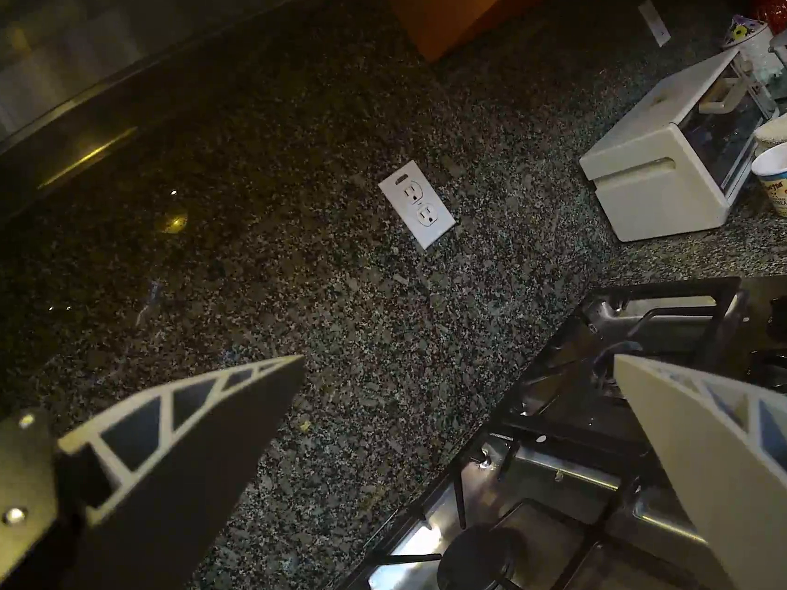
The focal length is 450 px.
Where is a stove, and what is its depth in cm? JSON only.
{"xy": [551, 573], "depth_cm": 36.1}
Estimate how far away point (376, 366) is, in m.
0.59
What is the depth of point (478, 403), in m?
0.66
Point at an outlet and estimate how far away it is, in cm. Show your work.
Location: (406, 188)
Edges: (395, 171), (439, 236)
Span in the image = √((439 − 395)² + (236 − 171)²) = 78 px
Actual span ≈ 11.2 cm
Depth = focal length × actual span ÷ span in the image = 450 × 11.2 ÷ 78 = 64.6 cm
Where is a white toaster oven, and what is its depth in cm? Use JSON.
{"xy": [671, 166], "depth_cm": 68.4}
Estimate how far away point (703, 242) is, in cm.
68.5
